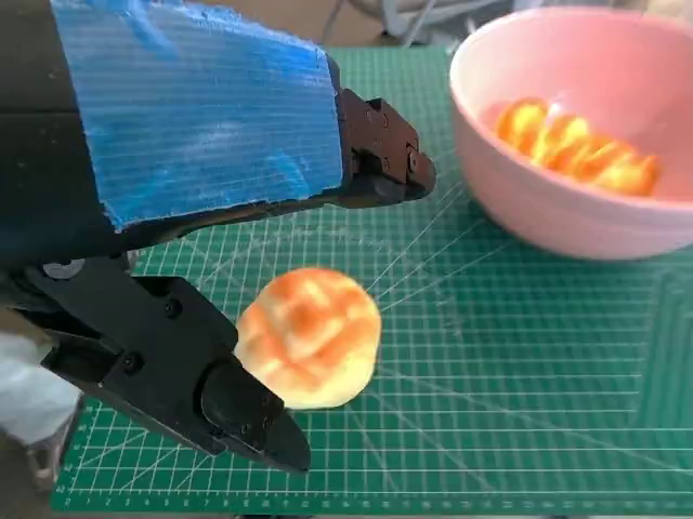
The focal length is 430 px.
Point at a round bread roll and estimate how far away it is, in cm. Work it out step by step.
Position in the image: (309, 336)
Edges: (263, 289), (365, 386)
Span in pixels = √((365 - 263)² + (386 - 289)²) = 141 px
Physical span ≈ 7.3 cm
Depth = focal length × physical span / span in pixels = 430 × 7.3 / 141 = 22.3 cm
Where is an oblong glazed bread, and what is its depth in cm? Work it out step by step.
Position in the image: (574, 143)
Edges: (499, 115), (655, 183)
Span in pixels = √((655 - 499)² + (183 - 115)²) = 170 px
Physical span ≈ 10.8 cm
Depth = focal length × physical span / span in pixels = 430 × 10.8 / 170 = 27.3 cm
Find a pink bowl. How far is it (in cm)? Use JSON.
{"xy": [606, 205], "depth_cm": 19.4}
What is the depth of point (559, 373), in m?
0.239
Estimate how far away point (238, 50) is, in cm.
6.3
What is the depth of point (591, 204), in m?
0.198
